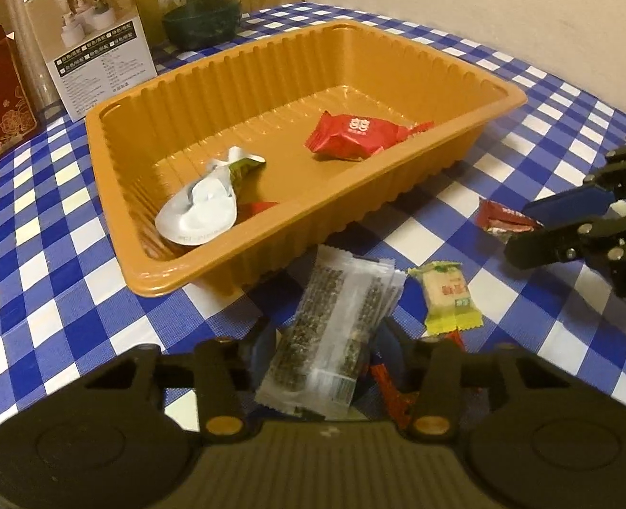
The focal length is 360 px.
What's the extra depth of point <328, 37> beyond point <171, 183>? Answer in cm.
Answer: 4.8 cm farther.
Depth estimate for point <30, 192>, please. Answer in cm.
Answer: Roughly 27.1 cm.
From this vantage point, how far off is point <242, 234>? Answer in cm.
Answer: I'd estimate 13.5 cm.
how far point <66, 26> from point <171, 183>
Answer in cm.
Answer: Around 27.5 cm.
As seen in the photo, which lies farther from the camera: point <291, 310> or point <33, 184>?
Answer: It would be point <33, 184>.
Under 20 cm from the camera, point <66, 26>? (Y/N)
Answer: N.
